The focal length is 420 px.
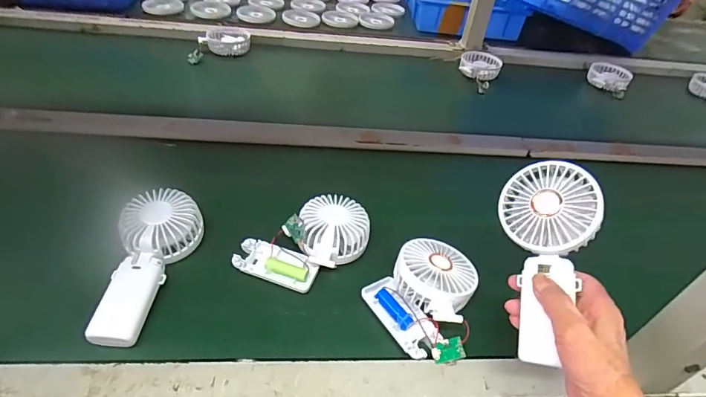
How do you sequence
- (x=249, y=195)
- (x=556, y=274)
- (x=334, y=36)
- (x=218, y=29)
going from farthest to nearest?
(x=334, y=36) → (x=218, y=29) → (x=249, y=195) → (x=556, y=274)

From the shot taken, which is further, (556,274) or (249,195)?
(249,195)

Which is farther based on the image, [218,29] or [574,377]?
[218,29]

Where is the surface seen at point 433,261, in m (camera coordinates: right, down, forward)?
(0.088, 0.068, 0.456)

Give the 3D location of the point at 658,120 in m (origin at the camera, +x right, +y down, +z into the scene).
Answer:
(0.714, -0.183, 0.980)

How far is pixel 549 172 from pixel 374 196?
32.9 centimetres

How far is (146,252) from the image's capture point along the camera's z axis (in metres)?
0.45

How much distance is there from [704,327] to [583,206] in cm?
12.9

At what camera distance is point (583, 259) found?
810mm

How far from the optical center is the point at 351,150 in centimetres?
67.9

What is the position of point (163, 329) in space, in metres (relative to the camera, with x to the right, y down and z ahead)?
(-0.193, 0.134, 0.428)

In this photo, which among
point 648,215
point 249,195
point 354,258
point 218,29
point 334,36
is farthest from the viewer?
point 334,36

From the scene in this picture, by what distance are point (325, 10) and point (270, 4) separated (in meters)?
0.14

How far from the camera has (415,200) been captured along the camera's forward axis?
71.1cm

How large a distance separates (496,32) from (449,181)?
51.4cm

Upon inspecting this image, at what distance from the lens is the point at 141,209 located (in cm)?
47.1

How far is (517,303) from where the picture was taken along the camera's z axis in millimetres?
389

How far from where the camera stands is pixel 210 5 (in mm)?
983

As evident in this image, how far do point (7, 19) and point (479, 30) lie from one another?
3.308ft

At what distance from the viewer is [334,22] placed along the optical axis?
1011 millimetres

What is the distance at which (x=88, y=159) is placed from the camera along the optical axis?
2.315ft
